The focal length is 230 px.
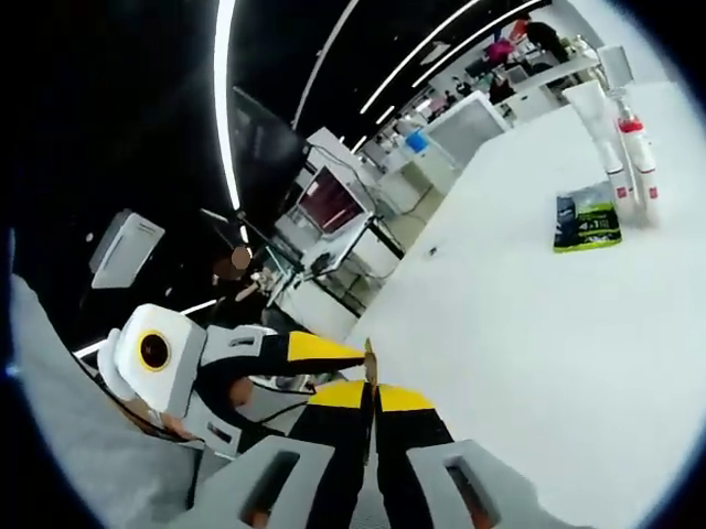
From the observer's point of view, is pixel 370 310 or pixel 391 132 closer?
pixel 370 310

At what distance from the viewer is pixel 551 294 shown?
0.224 m

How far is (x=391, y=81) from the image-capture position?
12.833ft

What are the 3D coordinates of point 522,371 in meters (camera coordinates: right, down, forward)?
(0.165, 0.103, 0.195)

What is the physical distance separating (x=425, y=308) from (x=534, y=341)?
22.8 cm

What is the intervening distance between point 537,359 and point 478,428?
96 millimetres

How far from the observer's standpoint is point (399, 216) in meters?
4.079

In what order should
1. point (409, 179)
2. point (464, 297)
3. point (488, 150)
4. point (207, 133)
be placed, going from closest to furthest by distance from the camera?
point (464, 297) < point (488, 150) < point (207, 133) < point (409, 179)

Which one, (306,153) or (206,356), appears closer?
(206,356)

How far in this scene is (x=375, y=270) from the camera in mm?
2180

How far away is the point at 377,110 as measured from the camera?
439.0cm

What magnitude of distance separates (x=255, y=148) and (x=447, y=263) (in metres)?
0.745

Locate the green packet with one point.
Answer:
[586,224]

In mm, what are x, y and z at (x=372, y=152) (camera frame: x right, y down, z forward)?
(94, -2761, 4689)

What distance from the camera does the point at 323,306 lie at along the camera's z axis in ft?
6.284

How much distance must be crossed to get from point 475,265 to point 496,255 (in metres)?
0.044

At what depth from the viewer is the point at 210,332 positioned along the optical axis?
0.498ft

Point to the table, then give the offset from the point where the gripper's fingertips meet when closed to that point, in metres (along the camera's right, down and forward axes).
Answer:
[552, 332], offset (0.193, 0.007, 0.066)

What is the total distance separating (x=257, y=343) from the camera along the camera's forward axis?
0.139 m
